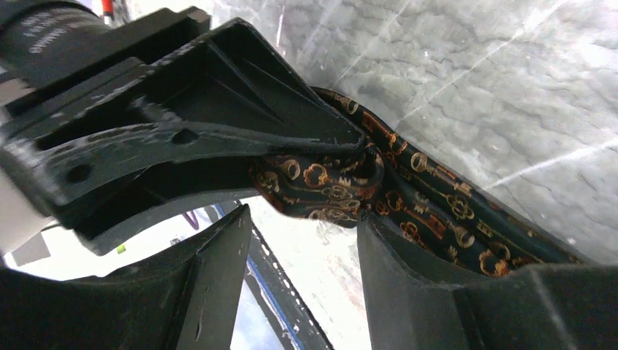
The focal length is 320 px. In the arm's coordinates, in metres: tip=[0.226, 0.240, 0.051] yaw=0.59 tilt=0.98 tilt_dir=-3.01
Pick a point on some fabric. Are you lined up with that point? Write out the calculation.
Fabric: at (387, 180)
Spot straight below the gripper: (302, 213)
Gap right in the image ≈ 0.019 m
Gap up in the image ≈ 0.014 m
Image right, in the arm's axes = (cos(yaw), sin(yaw)) = (cos(0.59), sin(0.59)) = (0.831, 0.556)
Image up, in the arm's axes = (-sin(yaw), cos(yaw)) = (-0.556, 0.831)
Move = gap right * image right + gap up * image up = 0.019 * (0.831, 0.556) + 0.014 * (-0.556, 0.831) = (0.008, 0.022) m
Target = tip + move = (0.226, 0.240) + (0.008, 0.022) = (0.234, 0.262) m
Length of the move = sqrt(0.008^2 + 0.022^2) = 0.023 m
Lined up (within 0.02 m)? 0.023 >= 0.02, so no
